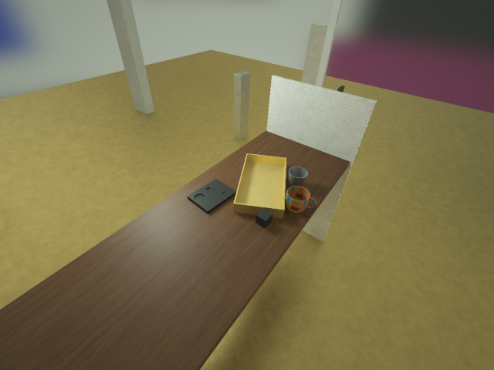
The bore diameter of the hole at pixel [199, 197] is 4 cm.
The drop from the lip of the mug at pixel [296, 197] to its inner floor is 7 cm.
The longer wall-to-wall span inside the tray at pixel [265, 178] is 37 cm.
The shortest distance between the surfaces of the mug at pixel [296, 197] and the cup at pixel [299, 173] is 5 cm.
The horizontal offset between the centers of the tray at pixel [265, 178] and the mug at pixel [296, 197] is 19 cm.
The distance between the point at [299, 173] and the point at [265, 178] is 16 cm.
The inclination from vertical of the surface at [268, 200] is 90 deg.
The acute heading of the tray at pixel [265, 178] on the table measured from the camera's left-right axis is 82 deg.
